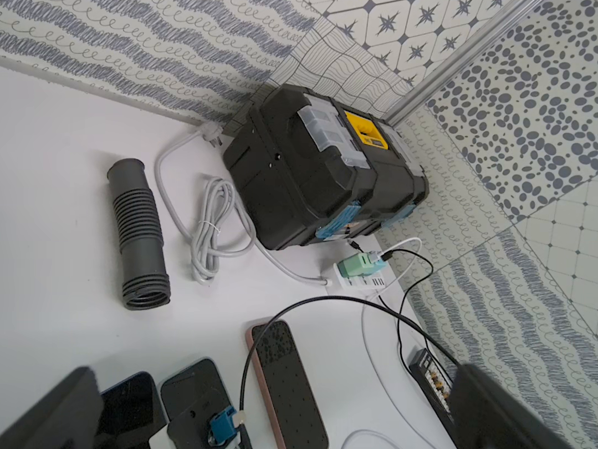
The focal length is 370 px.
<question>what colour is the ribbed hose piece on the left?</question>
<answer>dark grey</answer>
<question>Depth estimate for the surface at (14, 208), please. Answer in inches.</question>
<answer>Roughly 13.2in.</answer>
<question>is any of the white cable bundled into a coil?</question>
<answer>yes, it is</answer>
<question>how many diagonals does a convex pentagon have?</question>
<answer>A convex pentagon has five diagonals.</answer>
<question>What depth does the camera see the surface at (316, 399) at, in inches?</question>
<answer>Roughly 19.3in.</answer>
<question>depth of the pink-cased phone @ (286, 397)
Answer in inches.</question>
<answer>Roughly 17.3in.</answer>
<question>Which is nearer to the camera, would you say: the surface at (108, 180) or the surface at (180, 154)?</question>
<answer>The surface at (108, 180).</answer>
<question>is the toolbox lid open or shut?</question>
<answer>shut</answer>
